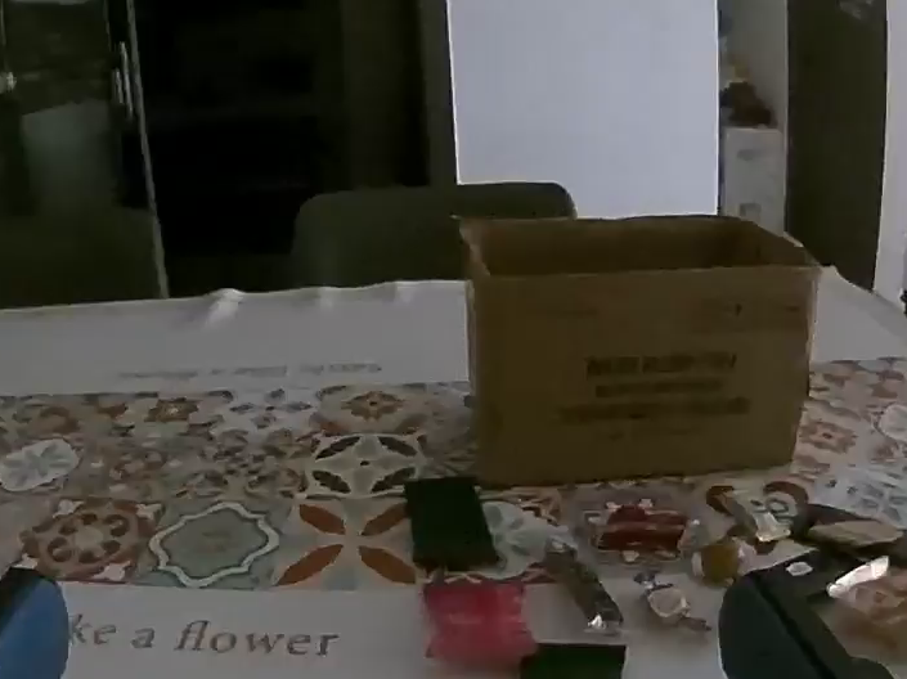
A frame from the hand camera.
**Question:** Which of the two, the cardboard box seen at 634,349 or the red packet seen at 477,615, is physically smaller?
**Answer:** The red packet

**Question:** hey, in this photo is the red packet on the left or right side of the cardboard box seen at 634,349?
**Answer:** Left

**Question:** Looking at the frame, which way is the red packet from the cardboard box seen at 634,349, up or down?
**Answer:** Down

